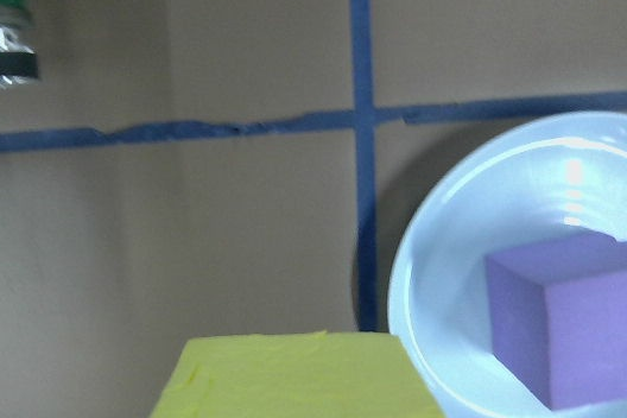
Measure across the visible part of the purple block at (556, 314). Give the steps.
Physical span ≈ 8.4 cm
Edge pixels: (556, 240), (556, 409)
Span in pixels = 409 - 240 = 169 px
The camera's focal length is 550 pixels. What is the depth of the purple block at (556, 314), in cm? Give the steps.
Distance = focal length × physical span / span in pixels = 550 × 8.4 / 169 = 27.3 cm
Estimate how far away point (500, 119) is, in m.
0.280
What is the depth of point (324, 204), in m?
0.288
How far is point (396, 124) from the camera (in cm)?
28.1
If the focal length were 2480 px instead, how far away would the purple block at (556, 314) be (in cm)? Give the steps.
Distance = focal length × physical span / span in pixels = 2480 × 8.4 / 169 = 123.3 cm
